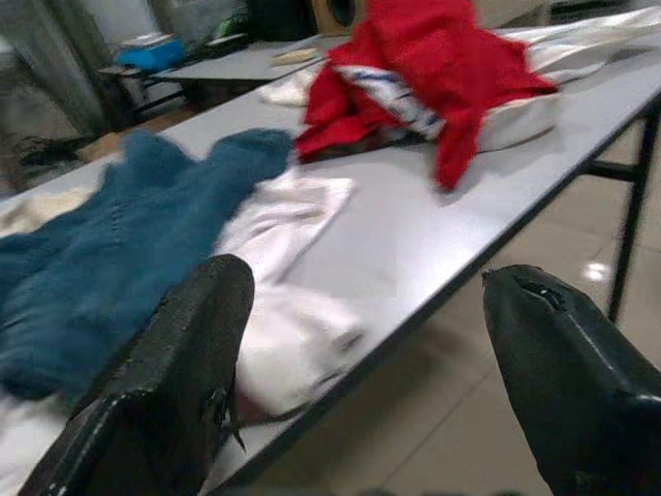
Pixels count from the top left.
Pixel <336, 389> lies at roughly 9.6 in from the camera.
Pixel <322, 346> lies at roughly 9.7 in from the camera.
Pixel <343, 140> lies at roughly 18.4 in from the camera.
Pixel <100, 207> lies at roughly 15.3 in from the camera.
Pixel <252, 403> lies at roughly 8.8 in from the camera.
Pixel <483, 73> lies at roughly 16.9 in from the camera.
